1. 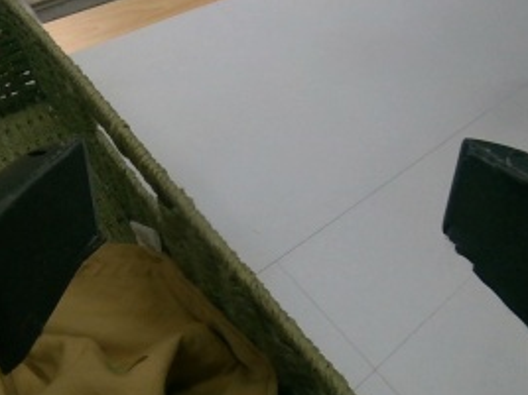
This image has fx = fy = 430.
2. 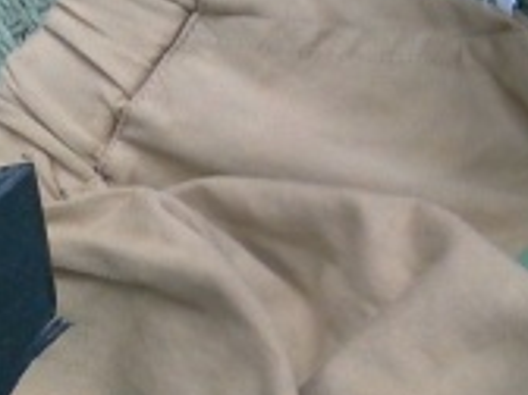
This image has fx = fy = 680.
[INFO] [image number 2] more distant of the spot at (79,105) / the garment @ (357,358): the spot at (79,105)
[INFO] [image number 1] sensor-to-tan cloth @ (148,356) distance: 18 centimetres
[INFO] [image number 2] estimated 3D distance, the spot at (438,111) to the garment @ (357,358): 10 centimetres
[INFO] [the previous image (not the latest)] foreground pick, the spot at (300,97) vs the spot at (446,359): the spot at (446,359)
